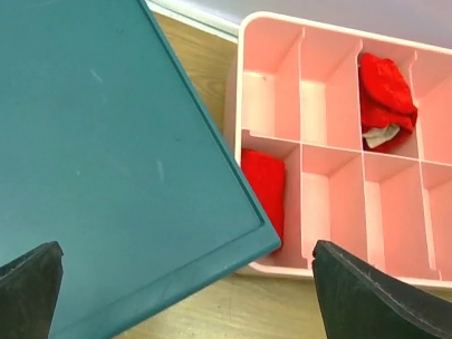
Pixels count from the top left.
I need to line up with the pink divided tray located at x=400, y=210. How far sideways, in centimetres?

right 19.9 centimetres

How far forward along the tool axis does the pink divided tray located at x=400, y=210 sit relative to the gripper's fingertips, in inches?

7.1 inches

